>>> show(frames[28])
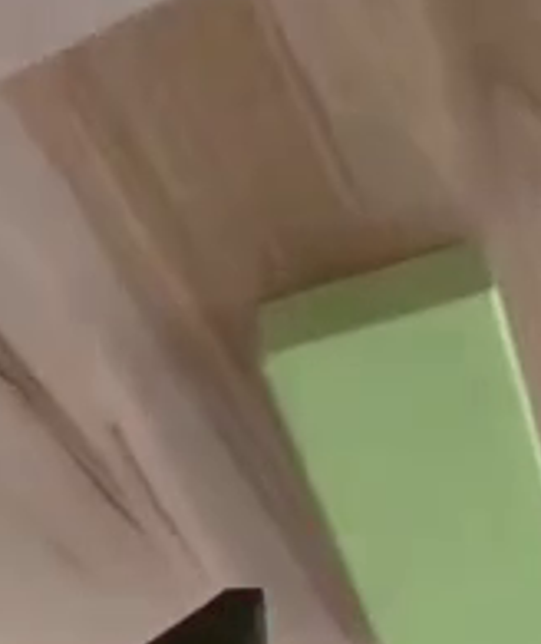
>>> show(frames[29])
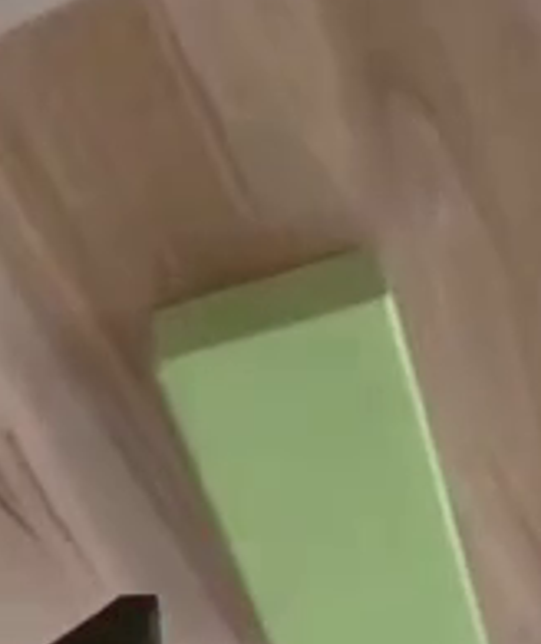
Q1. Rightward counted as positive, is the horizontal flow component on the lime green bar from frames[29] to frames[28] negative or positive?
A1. positive

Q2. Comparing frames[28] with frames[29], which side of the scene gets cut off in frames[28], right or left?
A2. right

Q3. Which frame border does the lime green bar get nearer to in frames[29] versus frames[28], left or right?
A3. left

